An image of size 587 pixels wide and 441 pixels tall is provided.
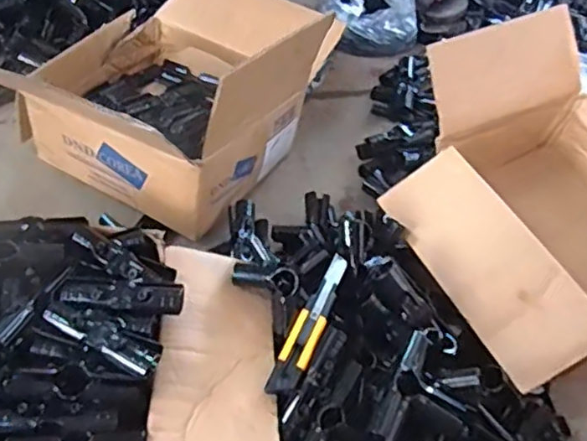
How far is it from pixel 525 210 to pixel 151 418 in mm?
729

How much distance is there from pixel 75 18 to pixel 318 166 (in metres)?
0.504

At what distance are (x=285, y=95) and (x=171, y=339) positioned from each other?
0.398 m

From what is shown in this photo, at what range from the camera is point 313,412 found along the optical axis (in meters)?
0.708

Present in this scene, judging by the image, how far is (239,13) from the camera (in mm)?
1059

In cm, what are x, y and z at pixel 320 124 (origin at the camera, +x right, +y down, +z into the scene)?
(4.4, -17.4, 113.8)

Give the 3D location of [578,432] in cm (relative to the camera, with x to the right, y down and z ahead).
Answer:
(35.6, 26.4, 86.9)

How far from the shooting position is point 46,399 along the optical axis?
62.8 centimetres

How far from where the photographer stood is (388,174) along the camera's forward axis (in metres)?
1.054

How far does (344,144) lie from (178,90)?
30.1cm

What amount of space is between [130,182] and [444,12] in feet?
2.726

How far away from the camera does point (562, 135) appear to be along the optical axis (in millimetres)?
1070

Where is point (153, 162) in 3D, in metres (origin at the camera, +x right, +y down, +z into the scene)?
(-0.187, -0.079, 0.828)

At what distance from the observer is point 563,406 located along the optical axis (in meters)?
0.893

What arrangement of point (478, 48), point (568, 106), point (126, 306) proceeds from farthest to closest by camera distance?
point (568, 106)
point (478, 48)
point (126, 306)

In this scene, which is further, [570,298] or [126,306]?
[570,298]

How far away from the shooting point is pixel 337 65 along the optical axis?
47.64 inches

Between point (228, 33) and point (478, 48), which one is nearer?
point (478, 48)

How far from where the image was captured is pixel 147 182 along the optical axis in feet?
2.819

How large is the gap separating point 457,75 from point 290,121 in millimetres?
250

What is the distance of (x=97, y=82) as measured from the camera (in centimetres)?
102.6

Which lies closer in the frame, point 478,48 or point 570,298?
point 570,298

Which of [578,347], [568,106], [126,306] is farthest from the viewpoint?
[568,106]
